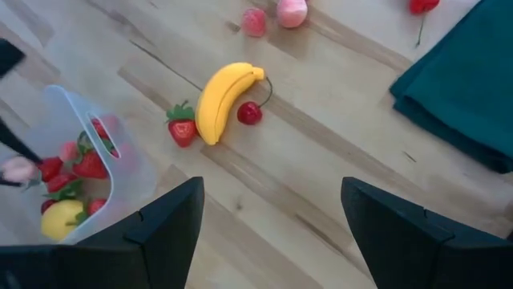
### I want to know the distance between the gripper fingertips and the loose strawberry.
A. 1.6 inches
B. 3.5 inches
C. 7.5 inches
C

### How far away from the fingertips is the red cherry?
A. 10.2 inches
B. 24.1 inches
C. 15.7 inches
D. 6.6 inches
D

